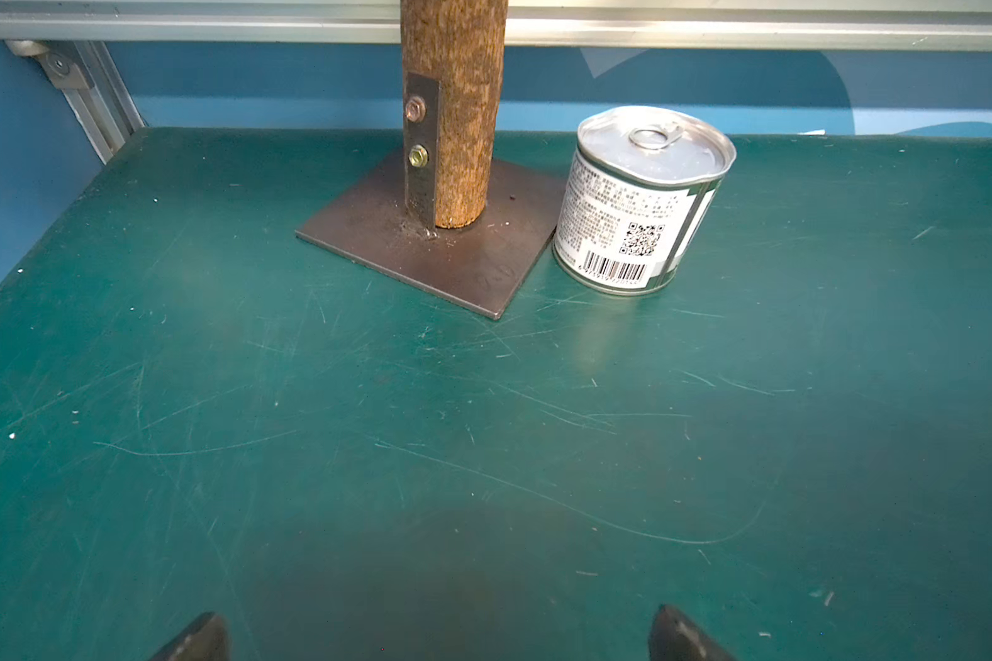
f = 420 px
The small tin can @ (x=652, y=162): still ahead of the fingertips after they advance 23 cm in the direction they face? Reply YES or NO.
NO.
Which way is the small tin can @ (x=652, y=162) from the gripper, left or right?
right
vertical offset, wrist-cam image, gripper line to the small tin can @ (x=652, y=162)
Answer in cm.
8.2 up
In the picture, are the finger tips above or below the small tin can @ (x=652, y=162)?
Below.
